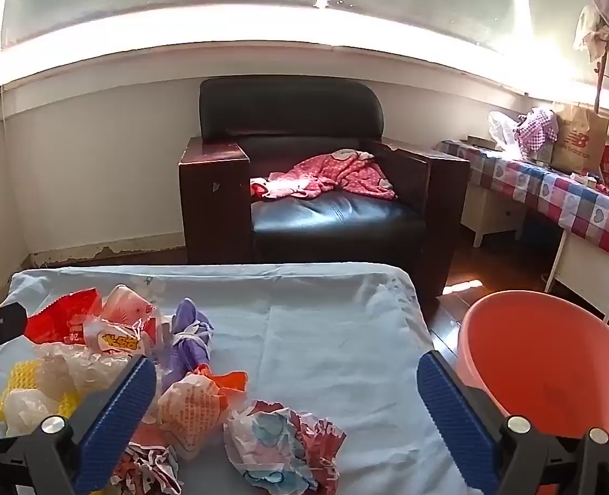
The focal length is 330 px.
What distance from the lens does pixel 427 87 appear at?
5.160 feet

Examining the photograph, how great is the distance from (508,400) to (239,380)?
0.34 m

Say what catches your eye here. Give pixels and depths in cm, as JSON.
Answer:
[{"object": "blue cloth", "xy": [328, 332], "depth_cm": 31.4}, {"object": "pink bucket", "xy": [554, 364], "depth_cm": 29.4}]

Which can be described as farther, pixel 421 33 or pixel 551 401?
pixel 421 33

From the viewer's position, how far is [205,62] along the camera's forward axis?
1.22m

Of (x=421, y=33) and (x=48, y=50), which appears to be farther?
(x=421, y=33)

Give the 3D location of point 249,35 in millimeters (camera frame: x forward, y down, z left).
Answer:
(1243, -949, 230)

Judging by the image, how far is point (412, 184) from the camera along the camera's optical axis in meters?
1.06

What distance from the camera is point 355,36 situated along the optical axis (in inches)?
54.20

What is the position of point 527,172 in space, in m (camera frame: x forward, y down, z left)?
(1.257, -0.357, -1.036)

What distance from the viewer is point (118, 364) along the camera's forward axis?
18.1cm

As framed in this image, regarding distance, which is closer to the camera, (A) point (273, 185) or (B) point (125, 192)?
(A) point (273, 185)

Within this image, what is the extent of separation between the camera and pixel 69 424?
0.192ft

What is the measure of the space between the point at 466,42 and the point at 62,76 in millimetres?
2139

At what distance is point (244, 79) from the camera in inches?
49.85

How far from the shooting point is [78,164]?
4.109 feet

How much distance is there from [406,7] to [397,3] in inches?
2.35

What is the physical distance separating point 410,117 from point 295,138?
0.76 metres
